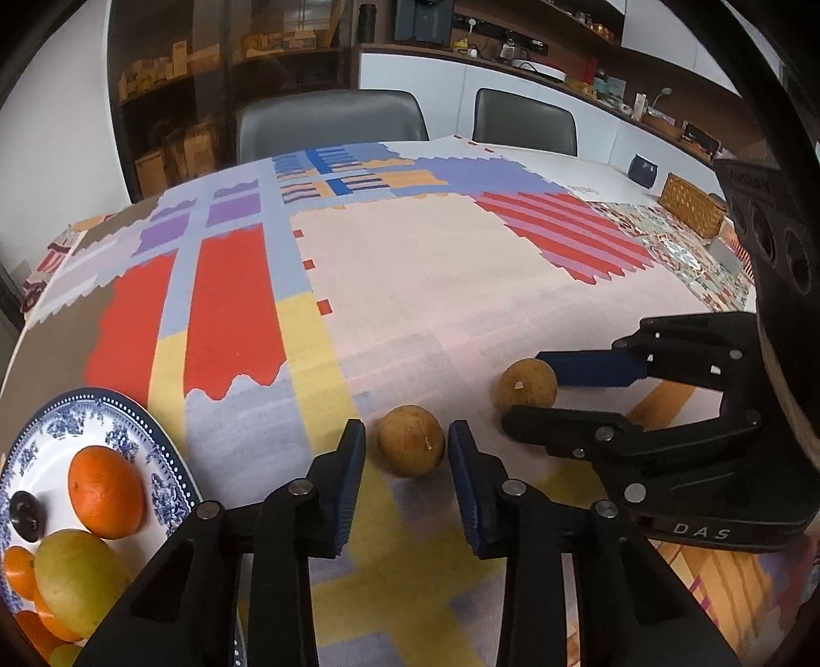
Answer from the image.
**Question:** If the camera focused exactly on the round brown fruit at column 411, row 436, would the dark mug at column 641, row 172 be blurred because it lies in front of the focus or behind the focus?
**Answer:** behind the focus

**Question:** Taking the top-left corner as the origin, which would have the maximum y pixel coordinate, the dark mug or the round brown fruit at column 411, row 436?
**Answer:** the round brown fruit

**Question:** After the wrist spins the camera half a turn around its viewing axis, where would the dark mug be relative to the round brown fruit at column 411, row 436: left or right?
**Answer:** left

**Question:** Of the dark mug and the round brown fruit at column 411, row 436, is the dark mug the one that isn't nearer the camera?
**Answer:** yes

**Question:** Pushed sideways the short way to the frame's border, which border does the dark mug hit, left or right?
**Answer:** right

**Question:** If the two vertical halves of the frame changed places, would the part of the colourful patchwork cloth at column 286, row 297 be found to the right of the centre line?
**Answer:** yes

